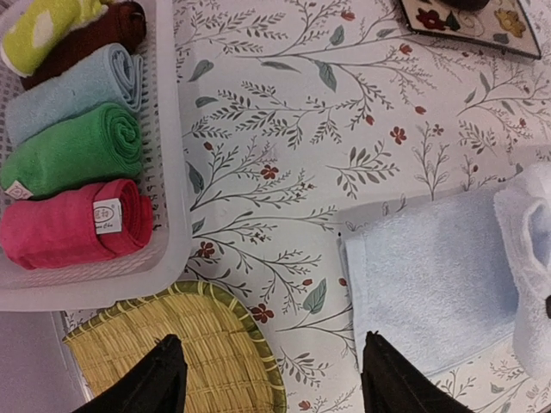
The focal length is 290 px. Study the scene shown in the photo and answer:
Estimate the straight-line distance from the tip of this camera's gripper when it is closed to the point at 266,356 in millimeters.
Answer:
136

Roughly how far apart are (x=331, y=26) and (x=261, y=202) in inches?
8.10

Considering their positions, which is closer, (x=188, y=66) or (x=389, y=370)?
(x=389, y=370)

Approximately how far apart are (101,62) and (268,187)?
194 millimetres

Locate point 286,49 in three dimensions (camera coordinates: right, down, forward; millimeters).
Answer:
(14, -158, 275)

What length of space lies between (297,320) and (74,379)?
11.15 inches

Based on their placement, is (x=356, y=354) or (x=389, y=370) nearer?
(x=389, y=370)

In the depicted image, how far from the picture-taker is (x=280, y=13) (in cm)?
28.2

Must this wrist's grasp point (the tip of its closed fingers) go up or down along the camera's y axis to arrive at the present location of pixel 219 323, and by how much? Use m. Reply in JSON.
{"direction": "down", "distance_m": 0.052}

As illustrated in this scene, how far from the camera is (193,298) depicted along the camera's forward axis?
22.7 centimetres

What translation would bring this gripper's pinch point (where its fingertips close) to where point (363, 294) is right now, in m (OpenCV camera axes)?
(0.075, 0.025, 0.134)

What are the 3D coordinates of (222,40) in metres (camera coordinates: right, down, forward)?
(-0.054, -0.175, 0.283)

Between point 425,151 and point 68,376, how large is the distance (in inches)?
18.63

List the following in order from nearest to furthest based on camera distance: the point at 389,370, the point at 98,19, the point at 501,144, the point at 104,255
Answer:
the point at 389,370 → the point at 104,255 → the point at 98,19 → the point at 501,144

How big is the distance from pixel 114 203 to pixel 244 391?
19.5cm

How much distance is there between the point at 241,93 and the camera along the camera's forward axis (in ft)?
0.895

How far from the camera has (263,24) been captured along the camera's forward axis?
28.1 centimetres

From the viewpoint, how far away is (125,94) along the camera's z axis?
24.4 cm

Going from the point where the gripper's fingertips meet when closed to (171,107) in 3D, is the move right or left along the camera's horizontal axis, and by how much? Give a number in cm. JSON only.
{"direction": "left", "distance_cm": 6.2}

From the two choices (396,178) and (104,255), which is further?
(396,178)

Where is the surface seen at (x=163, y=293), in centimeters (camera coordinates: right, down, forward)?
(-9.0, 7.5, 22.2)

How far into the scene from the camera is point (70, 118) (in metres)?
0.229

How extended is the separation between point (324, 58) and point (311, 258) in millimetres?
197

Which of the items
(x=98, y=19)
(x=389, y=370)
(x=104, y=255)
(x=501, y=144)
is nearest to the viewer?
(x=389, y=370)

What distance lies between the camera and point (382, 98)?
0.262m

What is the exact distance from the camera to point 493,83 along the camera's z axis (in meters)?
0.254

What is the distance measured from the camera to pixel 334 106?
10.40 inches
